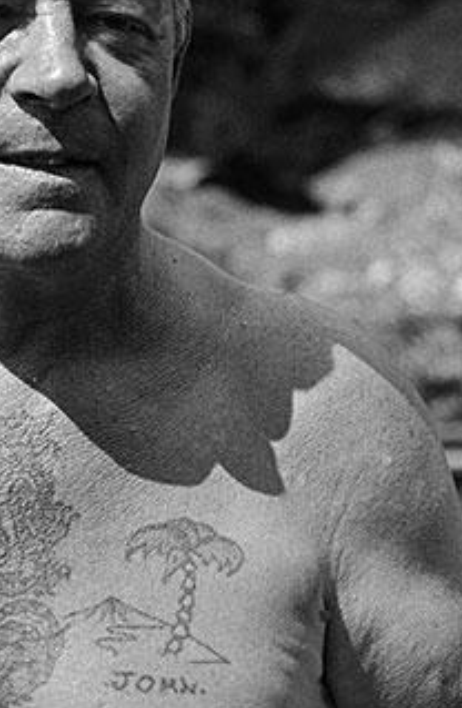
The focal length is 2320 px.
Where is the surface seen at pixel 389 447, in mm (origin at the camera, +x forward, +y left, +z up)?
(2459, -168, -99)

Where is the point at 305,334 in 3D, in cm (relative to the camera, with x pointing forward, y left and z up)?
(252, -8, 2)

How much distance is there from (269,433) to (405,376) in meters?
0.19

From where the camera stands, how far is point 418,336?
10692 mm

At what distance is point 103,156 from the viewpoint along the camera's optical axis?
2.22m

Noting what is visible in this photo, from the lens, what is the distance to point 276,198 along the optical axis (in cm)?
1341

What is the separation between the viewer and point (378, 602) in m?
2.41

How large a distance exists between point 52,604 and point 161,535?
5.2 inches

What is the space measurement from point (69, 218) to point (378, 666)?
0.59 meters

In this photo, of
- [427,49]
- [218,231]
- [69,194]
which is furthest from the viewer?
[427,49]

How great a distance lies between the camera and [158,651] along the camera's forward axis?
2.32 m

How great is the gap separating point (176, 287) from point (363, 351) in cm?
22

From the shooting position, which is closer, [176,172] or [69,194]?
[69,194]

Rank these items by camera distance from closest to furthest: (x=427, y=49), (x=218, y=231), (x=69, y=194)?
(x=69, y=194) → (x=218, y=231) → (x=427, y=49)

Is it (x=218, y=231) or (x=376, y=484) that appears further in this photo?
(x=218, y=231)

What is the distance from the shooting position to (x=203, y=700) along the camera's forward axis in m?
2.30

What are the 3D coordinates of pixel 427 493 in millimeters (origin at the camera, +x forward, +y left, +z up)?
(2471, -209, -149)

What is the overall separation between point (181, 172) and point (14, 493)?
1159 centimetres

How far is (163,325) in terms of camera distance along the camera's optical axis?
2.45 meters

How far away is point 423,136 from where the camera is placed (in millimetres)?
14862

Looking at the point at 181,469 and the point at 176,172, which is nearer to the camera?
the point at 181,469

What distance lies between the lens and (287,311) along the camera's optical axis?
2.55 m

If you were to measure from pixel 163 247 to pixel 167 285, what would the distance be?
0.08 meters
